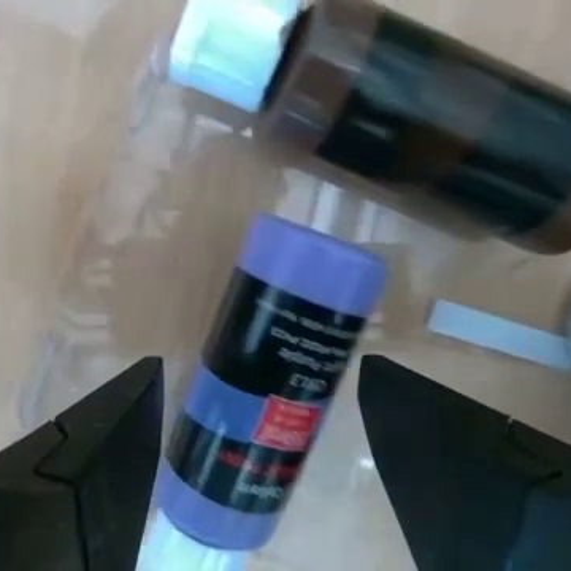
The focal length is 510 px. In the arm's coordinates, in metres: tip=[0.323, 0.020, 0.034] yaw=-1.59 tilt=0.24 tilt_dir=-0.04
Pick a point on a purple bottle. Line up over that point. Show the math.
Purple bottle: at (279, 395)
Where the gripper would land: (259, 376)
Gap right in the picture ~ 0.004 m
Gap up in the picture ~ -0.002 m
Picture right, in the arm's axes = (cos(yaw), sin(yaw)) = (cos(-1.59), sin(-1.59)) = (-0.019, -1.000)
Picture up, in the arm's axes = (-sin(yaw), cos(yaw)) = (1.000, -0.019)
Move = gap right * picture right + gap up * picture up = 0.004 * (-0.019, -1.000) + (-0.002) * (1.000, -0.019) = (-0.002, -0.004) m
Target = tip + move = (0.323, 0.020) + (-0.002, -0.004) = (0.321, 0.016) m
Length of the move = sqrt((-0.002)**2 + (-0.004)**2) = 0.004 m
Lined up already (within 0.02 m)? 0.004 < 0.02, so yes
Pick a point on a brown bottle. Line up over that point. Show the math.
Brown bottle: at (462, 129)
Where the gripper would land: (259, 376)
Gap right in the picture ~ 0.038 m
Gap up in the picture ~ 0.051 m
Picture right, in the arm's axes = (cos(yaw), sin(yaw)) = (cos(-1.59), sin(-1.59)) = (-0.019, -1.000)
Picture up, in the arm's axes = (-sin(yaw), cos(yaw)) = (1.000, -0.019)
Move = gap right * picture right + gap up * picture up = 0.038 * (-0.019, -1.000) + 0.051 * (1.000, -0.019) = (0.050, -0.039) m
Target = tip + move = (0.323, 0.020) + (0.050, -0.039) = (0.373, -0.019) m
Length of the move = sqrt(0.050**2 + (-0.039)**2) = 0.063 m
Lined up already (within 0.02 m)? 0.063 >= 0.02, so no
